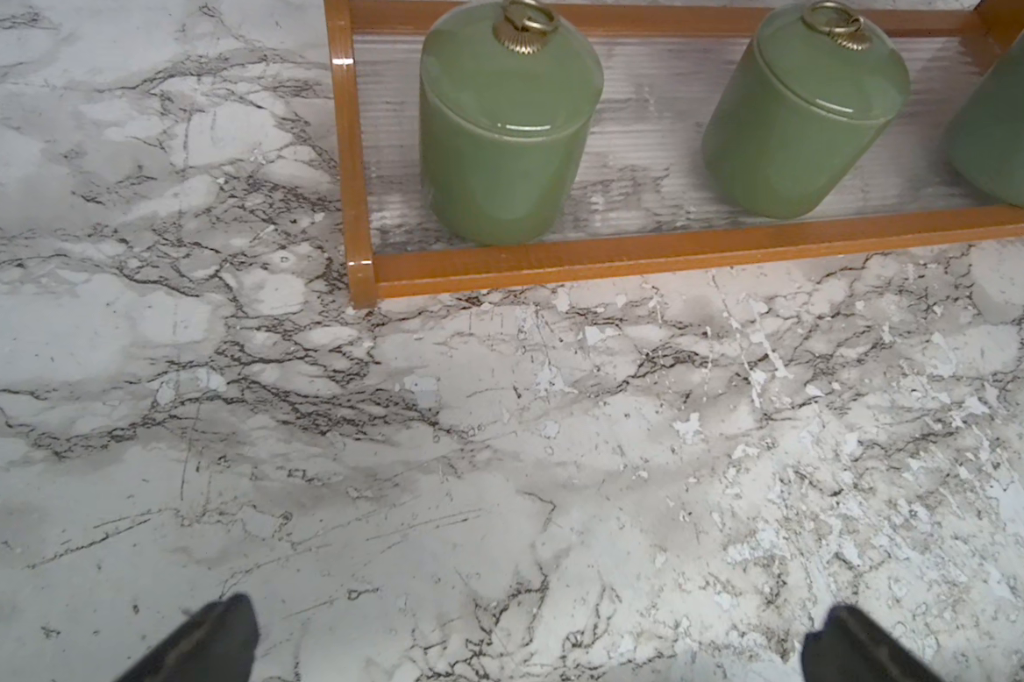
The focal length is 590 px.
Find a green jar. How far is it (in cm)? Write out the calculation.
Pixel: (818, 87)
Edge pixels: (740, 59), (857, 159)
Size in the image = √((857 − 740)² + (159 − 59)²) = 154 px
Physical size ≈ 7.0 cm
Distance = focal length × physical size / size in the image = 590 × 7.0 / 154 = 26.8 cm
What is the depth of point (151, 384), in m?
0.24
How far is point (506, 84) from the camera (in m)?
0.22
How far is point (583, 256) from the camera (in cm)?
28.2
